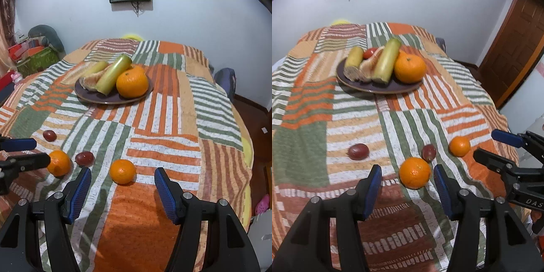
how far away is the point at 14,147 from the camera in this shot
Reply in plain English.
Around 0.118 m.
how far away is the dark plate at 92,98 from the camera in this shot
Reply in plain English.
Around 0.263 m.
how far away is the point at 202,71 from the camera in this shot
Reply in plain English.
Around 0.407 m.
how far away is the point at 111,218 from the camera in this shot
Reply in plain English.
Around 0.126 m.
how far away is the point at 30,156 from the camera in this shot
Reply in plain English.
Around 0.103 m.
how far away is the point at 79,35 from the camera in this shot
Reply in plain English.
Around 1.076 m.
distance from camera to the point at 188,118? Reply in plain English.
It's roughly 0.244 m from the lens.
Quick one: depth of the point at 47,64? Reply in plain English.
About 1.123 m.
